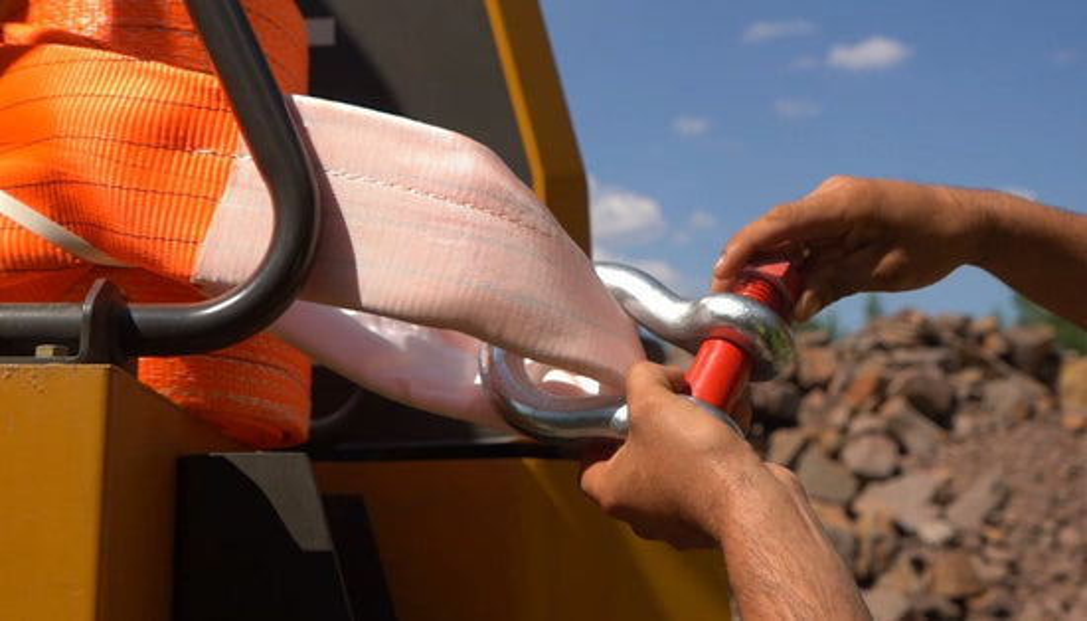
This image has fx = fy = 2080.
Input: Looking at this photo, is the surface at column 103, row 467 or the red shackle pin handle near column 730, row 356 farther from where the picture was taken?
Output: The red shackle pin handle near column 730, row 356
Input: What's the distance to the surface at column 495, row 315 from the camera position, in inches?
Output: 50.6 inches
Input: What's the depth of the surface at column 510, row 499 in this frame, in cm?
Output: 152.0 centimetres
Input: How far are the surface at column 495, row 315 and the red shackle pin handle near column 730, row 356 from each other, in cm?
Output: 15.6 centimetres
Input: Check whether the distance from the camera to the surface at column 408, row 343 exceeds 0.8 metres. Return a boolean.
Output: True
